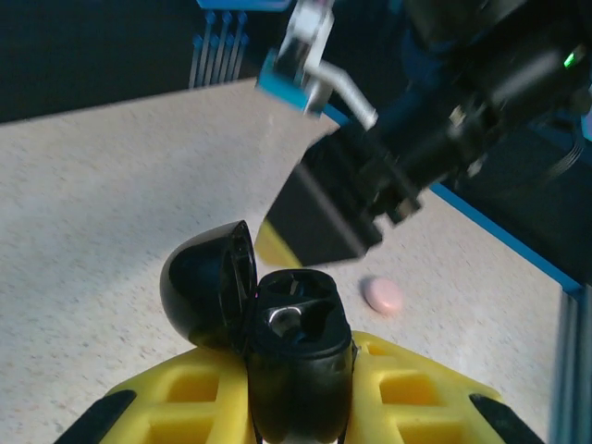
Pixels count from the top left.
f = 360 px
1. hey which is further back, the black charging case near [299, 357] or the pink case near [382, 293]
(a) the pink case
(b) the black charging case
a
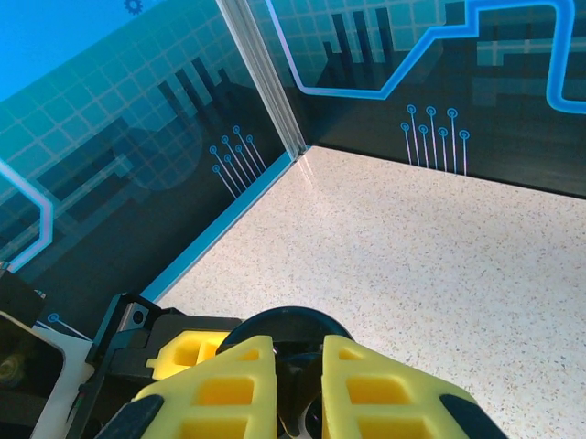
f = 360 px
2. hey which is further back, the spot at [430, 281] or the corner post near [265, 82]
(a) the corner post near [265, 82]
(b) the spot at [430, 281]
a
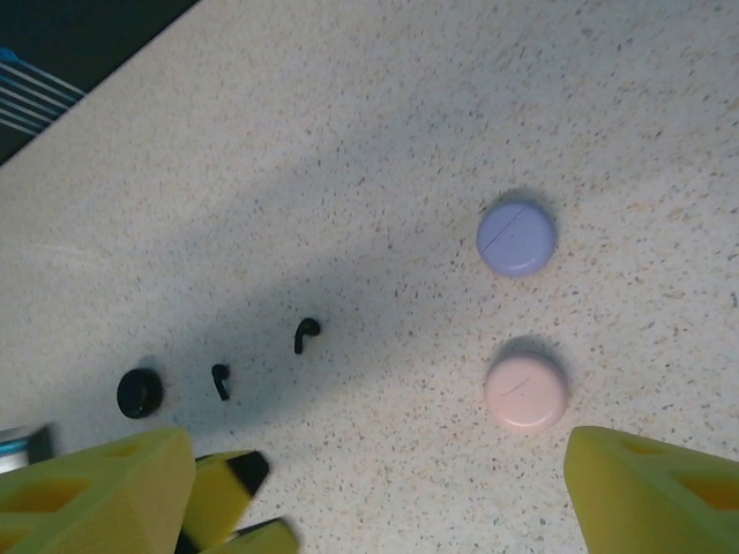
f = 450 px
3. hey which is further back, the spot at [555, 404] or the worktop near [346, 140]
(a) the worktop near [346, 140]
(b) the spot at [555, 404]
a
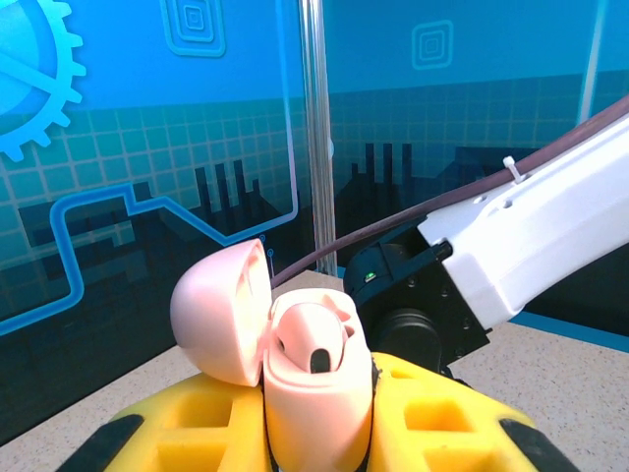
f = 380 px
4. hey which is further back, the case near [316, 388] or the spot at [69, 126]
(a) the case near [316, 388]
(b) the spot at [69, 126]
b
